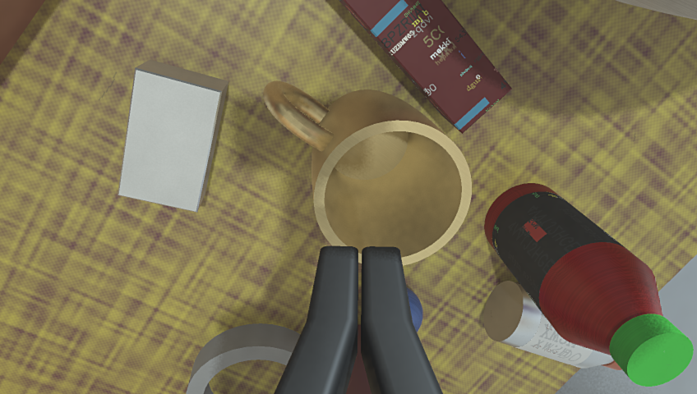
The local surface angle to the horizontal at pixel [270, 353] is 0°.
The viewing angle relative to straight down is 24°.
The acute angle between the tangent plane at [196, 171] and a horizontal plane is 0°.
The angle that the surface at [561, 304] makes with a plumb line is 29°.
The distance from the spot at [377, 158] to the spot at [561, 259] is 120 millimeters.
